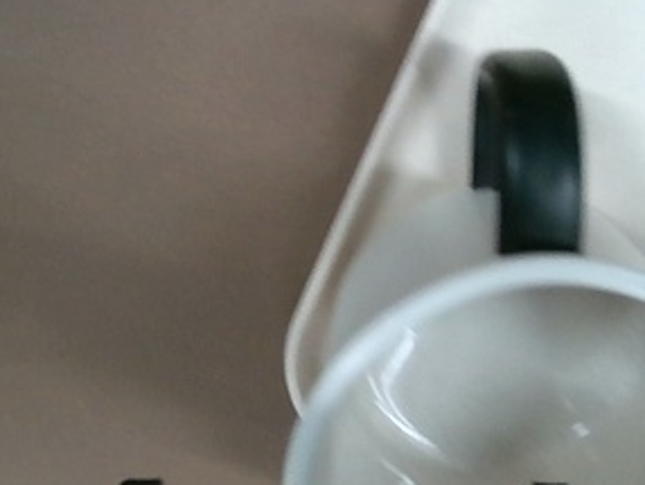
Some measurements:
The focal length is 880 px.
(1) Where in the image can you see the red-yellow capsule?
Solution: no red-yellow capsule visible
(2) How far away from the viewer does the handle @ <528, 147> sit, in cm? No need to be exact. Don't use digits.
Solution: fifteen centimetres
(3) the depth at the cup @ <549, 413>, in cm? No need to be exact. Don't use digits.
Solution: twenty-four centimetres
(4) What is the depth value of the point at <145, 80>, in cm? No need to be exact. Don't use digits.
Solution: twenty-three centimetres
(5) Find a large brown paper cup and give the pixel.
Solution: large brown paper cup not found
